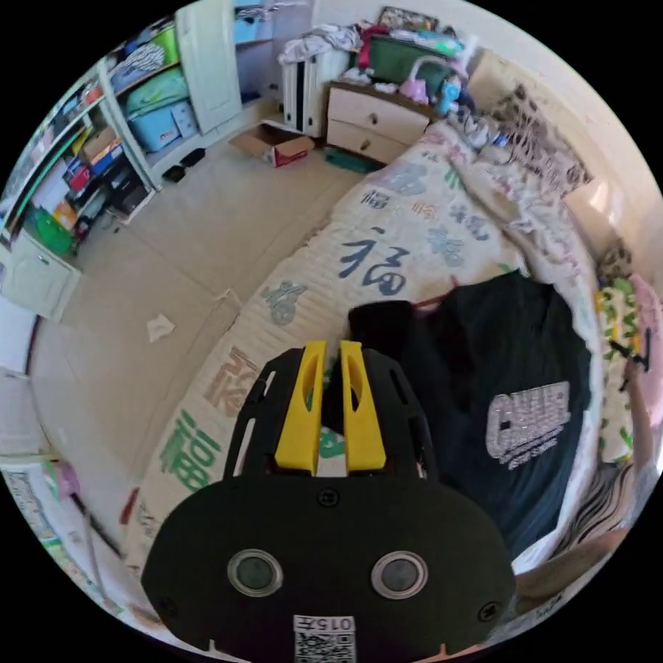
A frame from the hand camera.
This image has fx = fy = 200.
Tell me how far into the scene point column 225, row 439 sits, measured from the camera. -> about 216 millimetres
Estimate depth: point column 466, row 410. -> about 246 millimetres
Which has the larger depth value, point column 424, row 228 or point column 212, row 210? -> point column 212, row 210
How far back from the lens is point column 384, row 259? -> about 301 millimetres
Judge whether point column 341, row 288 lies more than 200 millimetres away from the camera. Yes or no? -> yes
